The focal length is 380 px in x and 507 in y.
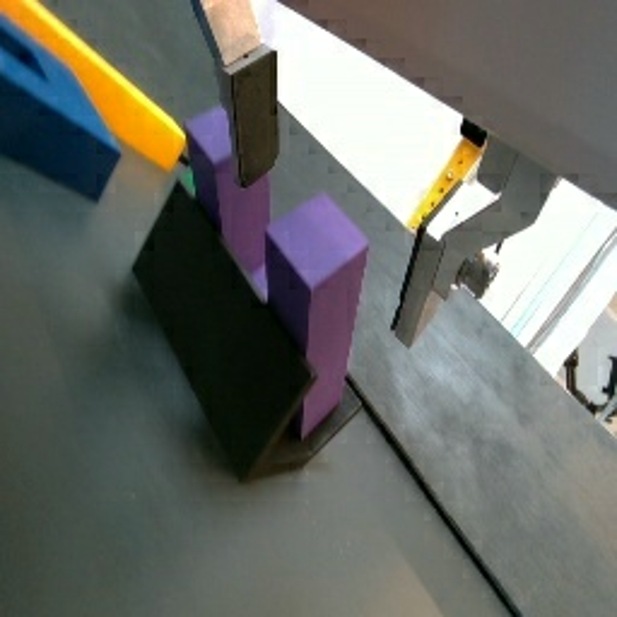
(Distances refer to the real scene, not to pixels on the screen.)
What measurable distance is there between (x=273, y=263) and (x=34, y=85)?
0.158 metres

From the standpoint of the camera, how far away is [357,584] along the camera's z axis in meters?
0.176

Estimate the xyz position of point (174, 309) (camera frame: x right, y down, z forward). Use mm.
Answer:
(-66, -1, 197)

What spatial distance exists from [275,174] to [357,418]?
12.31 inches

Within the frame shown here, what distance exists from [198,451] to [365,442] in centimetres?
19.5

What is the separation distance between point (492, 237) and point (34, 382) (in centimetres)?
13.9

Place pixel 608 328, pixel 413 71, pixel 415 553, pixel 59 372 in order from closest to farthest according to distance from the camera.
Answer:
pixel 413 71 < pixel 59 372 < pixel 415 553 < pixel 608 328

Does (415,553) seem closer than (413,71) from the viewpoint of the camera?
No

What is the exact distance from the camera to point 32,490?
0.322 feet

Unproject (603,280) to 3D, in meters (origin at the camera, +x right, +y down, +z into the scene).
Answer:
(0.390, -0.029, 0.481)

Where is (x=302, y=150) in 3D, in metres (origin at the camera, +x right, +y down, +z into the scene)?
(0.002, -0.188, 0.588)

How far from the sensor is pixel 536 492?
35.0 centimetres

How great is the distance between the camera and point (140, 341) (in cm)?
17.9

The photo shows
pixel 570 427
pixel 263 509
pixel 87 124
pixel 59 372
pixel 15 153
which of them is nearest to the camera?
pixel 59 372

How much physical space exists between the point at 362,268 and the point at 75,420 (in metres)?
0.112

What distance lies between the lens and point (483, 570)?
31.7 centimetres

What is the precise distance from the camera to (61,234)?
0.187 metres

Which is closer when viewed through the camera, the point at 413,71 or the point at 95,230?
the point at 413,71

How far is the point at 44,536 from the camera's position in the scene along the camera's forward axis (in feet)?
0.306

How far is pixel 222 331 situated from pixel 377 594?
0.122m

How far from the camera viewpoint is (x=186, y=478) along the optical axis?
14.2 cm

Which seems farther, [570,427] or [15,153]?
[570,427]

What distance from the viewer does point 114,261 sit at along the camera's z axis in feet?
0.689
